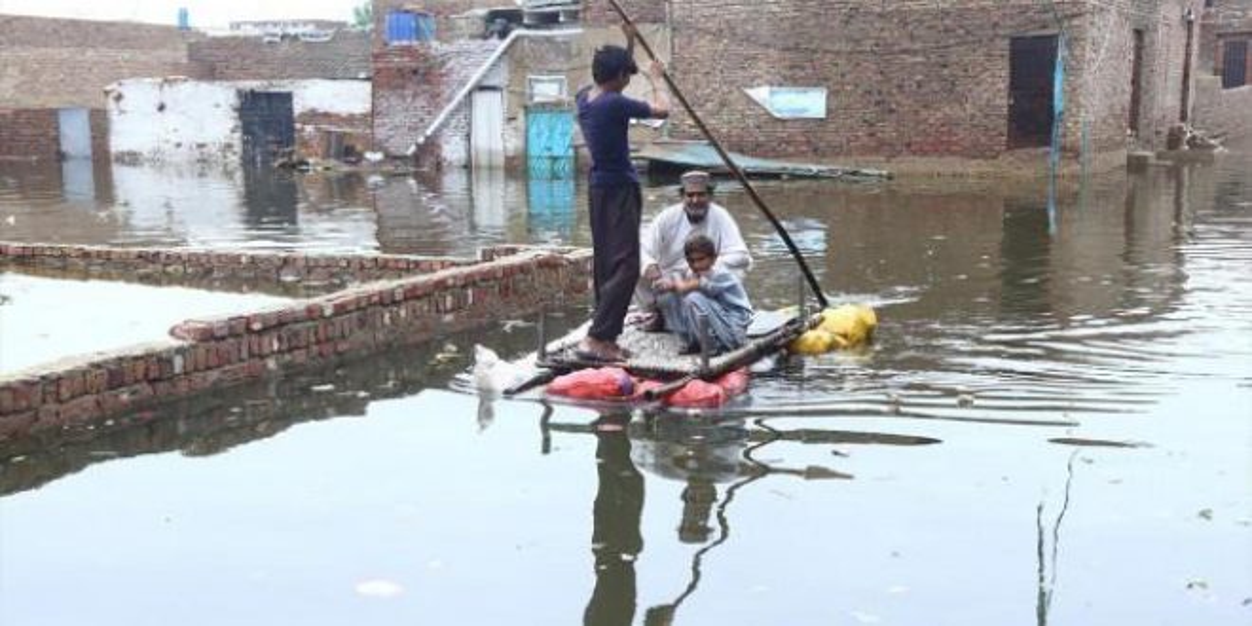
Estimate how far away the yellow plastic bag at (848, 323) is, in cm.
811.7
